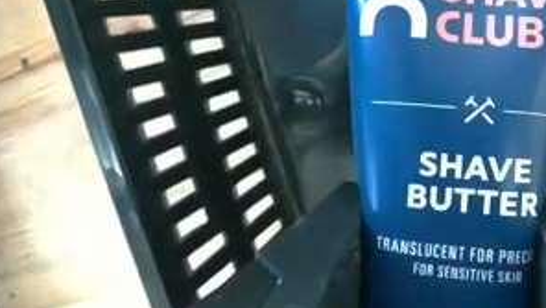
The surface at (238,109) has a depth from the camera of 152 mm.
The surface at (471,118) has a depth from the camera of 81 mm.
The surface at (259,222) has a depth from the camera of 151 mm.
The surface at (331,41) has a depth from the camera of 150 mm.
